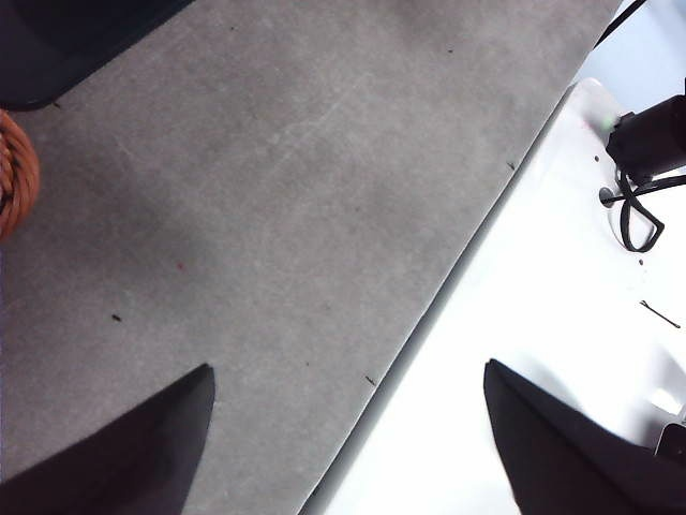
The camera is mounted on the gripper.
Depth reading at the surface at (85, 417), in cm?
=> 25.2 cm.
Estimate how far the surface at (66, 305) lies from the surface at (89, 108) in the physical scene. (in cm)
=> 11.1 cm.
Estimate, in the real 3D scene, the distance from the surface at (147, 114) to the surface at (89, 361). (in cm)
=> 14.4 cm.
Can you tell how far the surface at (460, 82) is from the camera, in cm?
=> 40.4 cm.
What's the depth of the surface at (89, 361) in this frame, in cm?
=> 25.7 cm.
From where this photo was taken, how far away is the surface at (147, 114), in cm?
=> 29.0 cm.
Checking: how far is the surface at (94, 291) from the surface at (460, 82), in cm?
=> 31.4 cm.
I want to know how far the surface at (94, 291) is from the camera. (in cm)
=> 26.3 cm.
